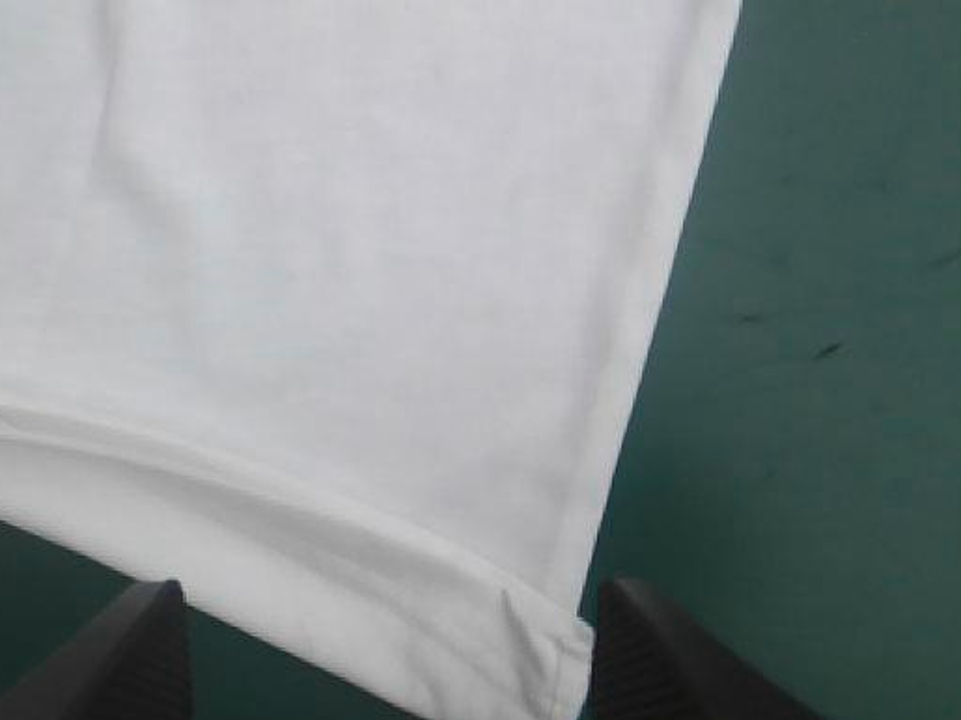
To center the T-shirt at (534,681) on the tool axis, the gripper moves 0.04 meters right and 0.08 meters down.
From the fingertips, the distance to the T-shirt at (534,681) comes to 0.12 meters.
